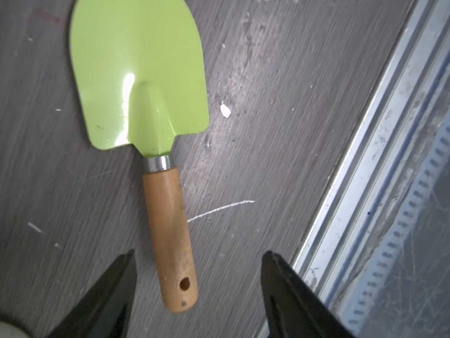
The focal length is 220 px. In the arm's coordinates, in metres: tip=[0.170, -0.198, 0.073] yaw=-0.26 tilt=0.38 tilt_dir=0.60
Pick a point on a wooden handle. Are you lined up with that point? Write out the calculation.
Wooden handle: at (161, 184)
Going straight down, the gripper lands at: (178, 223)
Offset right in the image ≈ -0.009 m
Offset up in the image ≈ 0.022 m
Image right, in the arm's axes = (cos(yaw), sin(yaw)) = (cos(-0.26), sin(-0.26)) = (0.966, -0.257)
Image up, in the arm's axes = (-sin(yaw), cos(yaw)) = (0.257, 0.966)
Move = offset right * image right + offset up * image up = -0.009 * (0.966, -0.257) + 0.022 * (0.257, 0.966) = (-0.003, 0.024) m
Target = tip + move = (0.170, -0.198) + (-0.003, 0.024) = (0.167, -0.174) m
Length of the move = sqrt((-0.003)^2 + 0.024^2) = 0.024 m
Lined up (within 0.02 m)? 0.024 >= 0.02, so no
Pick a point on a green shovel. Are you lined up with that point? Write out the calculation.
Green shovel: at (135, 37)
Going straight down, the gripper lands at: (178, 223)
Offset right in the image ≈ -0.020 m
Offset up in the image ≈ 0.098 m
Image right, in the arm's axes = (cos(yaw), sin(yaw)) = (cos(-0.26), sin(-0.26)) = (0.966, -0.257)
Image up, in the arm's axes = (-sin(yaw), cos(yaw)) = (0.257, 0.966)
Move = offset right * image right + offset up * image up = -0.020 * (0.966, -0.257) + 0.098 * (0.257, 0.966) = (0.006, 0.100) m
Target = tip + move = (0.170, -0.198) + (0.006, 0.100) = (0.176, -0.098) m
Length of the move = sqrt(0.006^2 + 0.100^2) = 0.100 m
Lined up (within 0.02 m)? 0.100 >= 0.02, so no
